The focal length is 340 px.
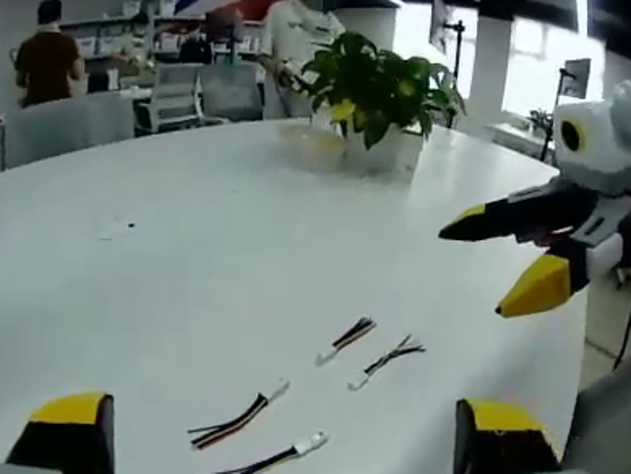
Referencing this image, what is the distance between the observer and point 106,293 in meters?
0.33

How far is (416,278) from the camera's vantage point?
1.405 feet

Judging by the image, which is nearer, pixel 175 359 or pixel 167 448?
pixel 167 448

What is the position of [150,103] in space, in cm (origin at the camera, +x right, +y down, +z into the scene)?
(-137.6, -114.5, 249.6)

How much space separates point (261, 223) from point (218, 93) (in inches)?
96.60

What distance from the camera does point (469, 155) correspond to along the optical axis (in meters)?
1.24

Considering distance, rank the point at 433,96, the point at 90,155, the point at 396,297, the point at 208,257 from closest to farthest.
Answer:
the point at 396,297
the point at 208,257
the point at 433,96
the point at 90,155

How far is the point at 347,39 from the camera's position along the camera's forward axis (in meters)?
0.75

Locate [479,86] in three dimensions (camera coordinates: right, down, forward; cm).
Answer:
(280.9, -252.7, 493.2)

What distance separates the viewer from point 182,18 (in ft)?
15.42

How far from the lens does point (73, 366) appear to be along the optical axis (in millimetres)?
234

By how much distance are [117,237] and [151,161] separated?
39.1 cm

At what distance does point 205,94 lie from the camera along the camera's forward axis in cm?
251.5

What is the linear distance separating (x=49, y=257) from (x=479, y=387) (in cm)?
54.0

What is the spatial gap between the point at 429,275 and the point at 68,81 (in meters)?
2.51

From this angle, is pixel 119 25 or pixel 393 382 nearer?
pixel 393 382

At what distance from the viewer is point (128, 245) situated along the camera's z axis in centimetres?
42.0

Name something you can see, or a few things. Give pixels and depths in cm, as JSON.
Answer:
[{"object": "green potted plant", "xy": [380, 98], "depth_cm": 70.1}, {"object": "big white round table", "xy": [99, 278], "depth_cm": 34.7}]
